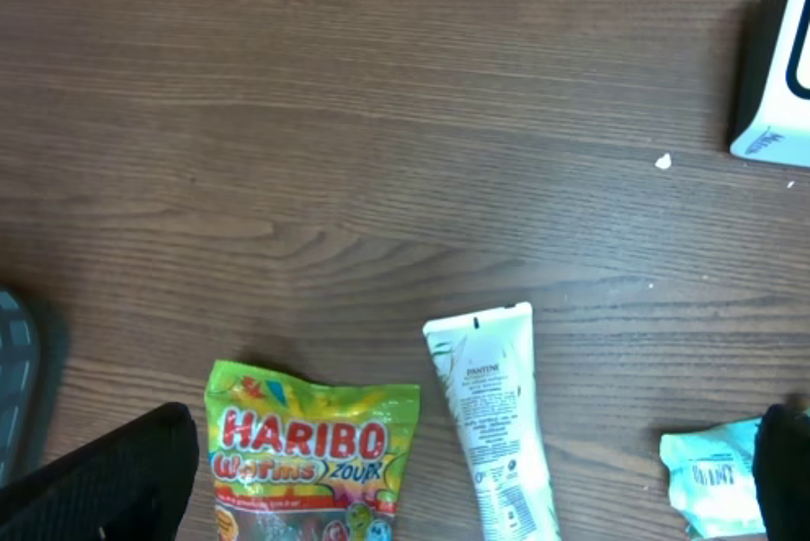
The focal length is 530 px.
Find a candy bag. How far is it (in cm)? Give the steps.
Pixel: (307, 440)
Opposite edges: (209, 451), (409, 451)
Apparent size = 409 - 209 = 200 px
Real size ≈ 12.9 cm
Depth = focal length × real size / apparent size = 530 × 12.9 / 200 = 34.2 cm
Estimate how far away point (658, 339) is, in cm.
37.3
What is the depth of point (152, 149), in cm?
40.8
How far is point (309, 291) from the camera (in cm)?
39.1
